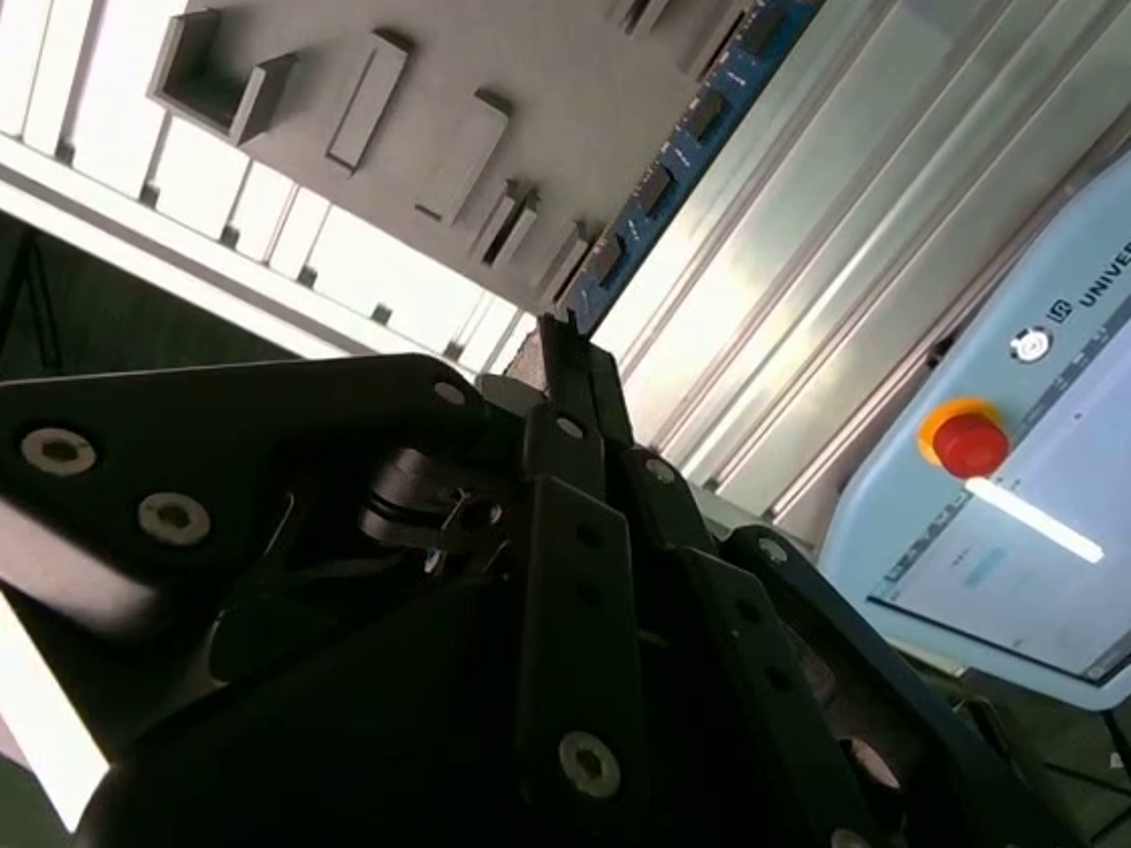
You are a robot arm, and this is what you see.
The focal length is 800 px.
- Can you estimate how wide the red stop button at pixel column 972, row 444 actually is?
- about 3.1 cm
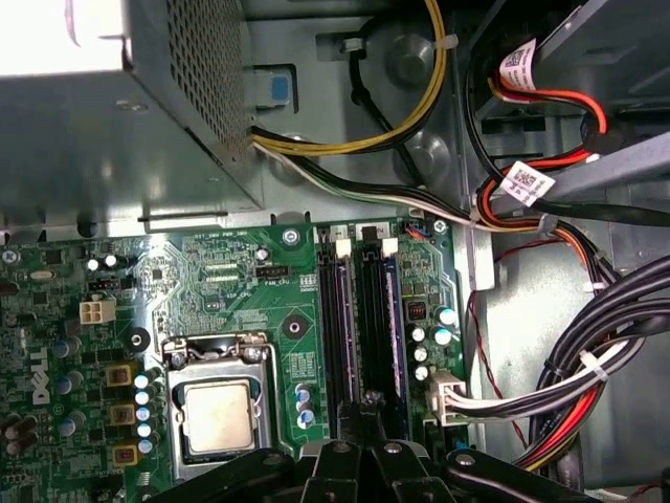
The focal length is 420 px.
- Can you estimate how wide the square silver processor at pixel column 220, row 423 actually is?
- about 3.1 cm
